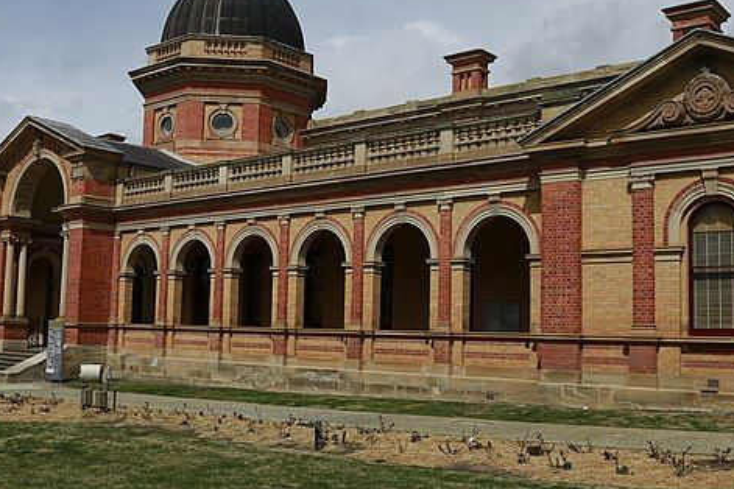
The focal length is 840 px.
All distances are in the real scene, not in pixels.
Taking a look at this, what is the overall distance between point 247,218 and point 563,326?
11.7 metres

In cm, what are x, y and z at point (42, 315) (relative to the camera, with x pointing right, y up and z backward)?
(-1517, -332, -3956)

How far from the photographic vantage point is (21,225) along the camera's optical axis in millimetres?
33626

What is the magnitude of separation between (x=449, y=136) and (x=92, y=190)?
14480 mm

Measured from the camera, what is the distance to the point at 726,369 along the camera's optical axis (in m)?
17.0

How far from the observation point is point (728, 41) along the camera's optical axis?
16922 mm

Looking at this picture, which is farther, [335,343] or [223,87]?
[223,87]

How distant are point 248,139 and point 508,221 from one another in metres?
15.1

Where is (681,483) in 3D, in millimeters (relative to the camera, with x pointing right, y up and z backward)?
(3736, -2837, -9886)

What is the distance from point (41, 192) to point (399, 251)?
1750cm

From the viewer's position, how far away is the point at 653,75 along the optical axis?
17.9 m

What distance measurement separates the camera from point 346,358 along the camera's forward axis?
2356 centimetres

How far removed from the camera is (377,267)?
23.7 metres

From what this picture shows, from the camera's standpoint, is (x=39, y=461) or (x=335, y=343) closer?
(x=39, y=461)

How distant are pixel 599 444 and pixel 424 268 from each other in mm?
13253

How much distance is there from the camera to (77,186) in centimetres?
3016

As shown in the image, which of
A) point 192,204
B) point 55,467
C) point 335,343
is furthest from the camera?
point 192,204

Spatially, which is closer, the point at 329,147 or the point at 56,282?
the point at 329,147

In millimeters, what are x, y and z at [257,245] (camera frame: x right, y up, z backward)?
(-3793, -26, -29291)

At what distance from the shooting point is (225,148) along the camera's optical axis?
34.6 m

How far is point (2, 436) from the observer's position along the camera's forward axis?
14.5m

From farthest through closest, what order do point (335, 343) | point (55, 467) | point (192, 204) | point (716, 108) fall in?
point (192, 204), point (335, 343), point (716, 108), point (55, 467)

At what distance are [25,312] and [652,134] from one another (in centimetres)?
2849
